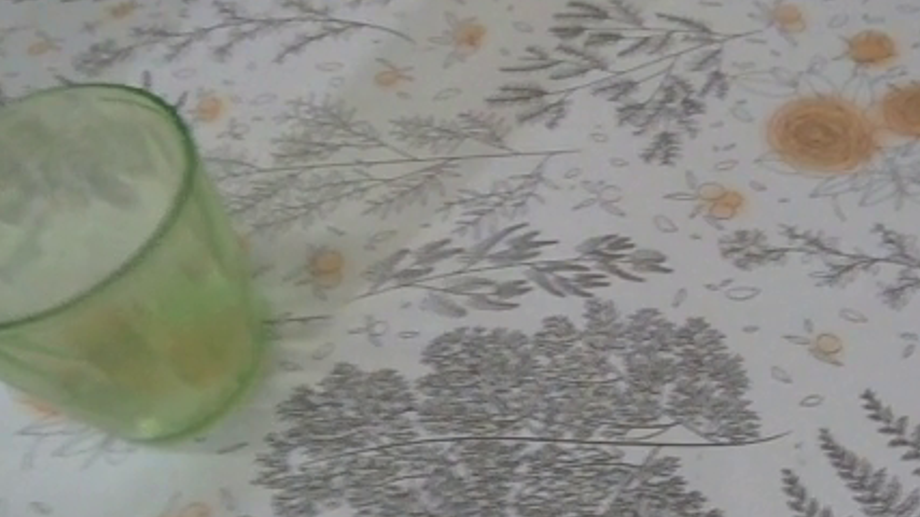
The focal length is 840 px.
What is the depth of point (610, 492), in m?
0.249
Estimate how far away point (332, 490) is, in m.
0.257
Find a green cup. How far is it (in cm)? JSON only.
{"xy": [61, 240], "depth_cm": 25.1}
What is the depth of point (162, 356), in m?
0.227
